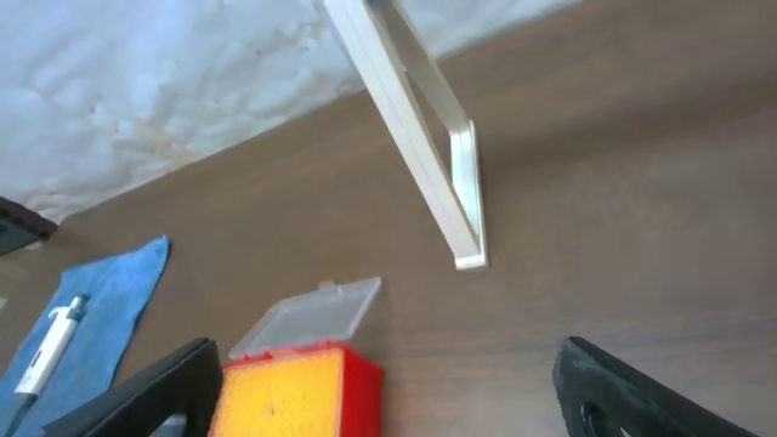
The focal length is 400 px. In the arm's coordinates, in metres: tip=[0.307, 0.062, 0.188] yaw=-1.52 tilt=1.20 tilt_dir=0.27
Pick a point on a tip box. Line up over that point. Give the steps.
Tip box: pixel (304, 382)
Where the gripper would land: below the image
Error right in the image: about -0.147 m
Error up in the image: about 0.047 m
Image right, in the arm's axes = (cos(yaw), sin(yaw)) = (cos(-1.52), sin(-1.52)) = (0.051, -0.999)
Image up, in the arm's axes = (-sin(yaw), cos(yaw)) = (0.999, 0.051)
Move = error right * image right + error up * image up = -0.147 * (0.051, -0.999) + 0.047 * (0.999, 0.051) = (0.039, 0.149) m
New position = tip + move = (0.307, 0.062) + (0.039, 0.149) = (0.346, 0.211) m
Distance to move = sqrt(0.039^2 + 0.149^2) = 0.154 m
Already lined up (within 0.02 m)? 0.154 >= 0.02, so no
